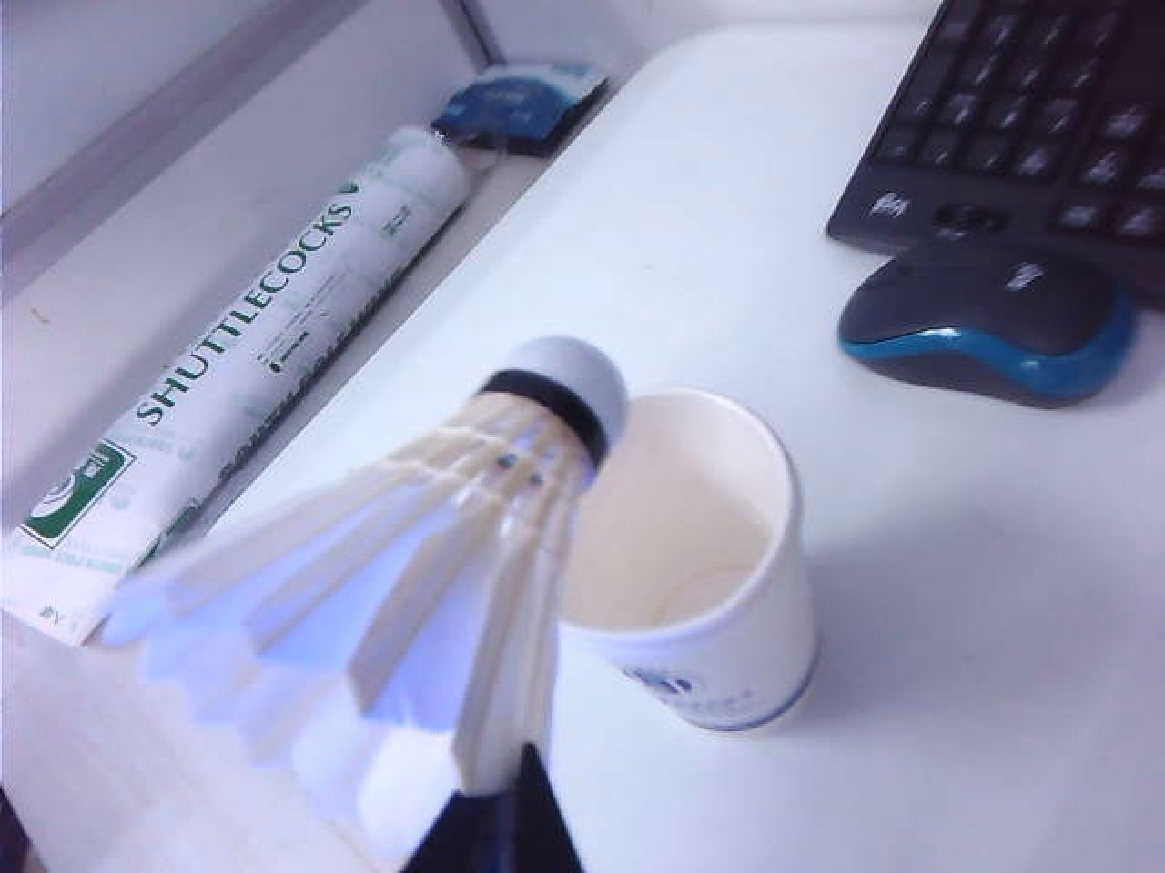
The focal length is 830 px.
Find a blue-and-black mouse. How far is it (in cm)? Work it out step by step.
Location: (992, 328)
Endpoints: (974, 393), (1003, 243)
Apparent size = sqrt((1003 - 974)^2 + (393 - 243)^2) = 153 px
Actual size ≈ 5.2 cm
Distance = focal length * actual size / apparent size = 830 * 5.2 / 153 = 28.2 cm
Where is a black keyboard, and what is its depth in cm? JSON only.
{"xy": [1038, 128], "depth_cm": 31.5}
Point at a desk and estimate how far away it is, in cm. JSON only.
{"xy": [949, 601], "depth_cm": 25.1}
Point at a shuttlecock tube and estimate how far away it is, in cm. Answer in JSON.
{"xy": [244, 375], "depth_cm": 49.7}
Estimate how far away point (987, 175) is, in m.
0.321
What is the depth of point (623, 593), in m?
0.235
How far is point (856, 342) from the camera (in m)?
0.306
